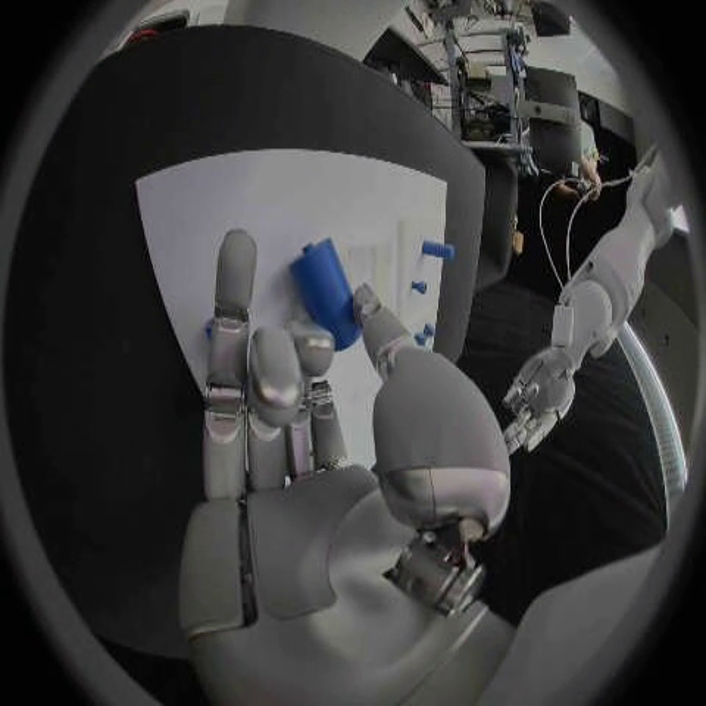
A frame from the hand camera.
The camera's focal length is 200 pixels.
Question: Give the depth of the blue cylinder at pixel column 325, row 294 relative to the camera. (Unit: m)
Answer: 0.123 metres

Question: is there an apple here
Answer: No

